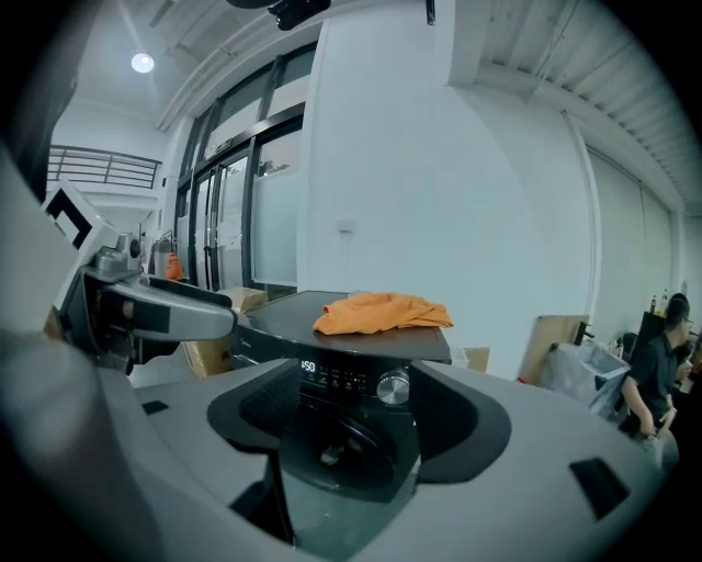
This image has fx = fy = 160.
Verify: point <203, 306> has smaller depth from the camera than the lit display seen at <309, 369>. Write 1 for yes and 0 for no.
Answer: 1
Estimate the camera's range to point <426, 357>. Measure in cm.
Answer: 27.9 centimetres.
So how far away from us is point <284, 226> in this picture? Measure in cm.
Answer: 157.8 centimetres.
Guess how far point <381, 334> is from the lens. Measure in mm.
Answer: 380 millimetres.
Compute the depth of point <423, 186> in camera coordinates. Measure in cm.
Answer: 87.2 centimetres.
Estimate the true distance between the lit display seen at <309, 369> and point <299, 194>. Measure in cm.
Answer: 117.8 centimetres.
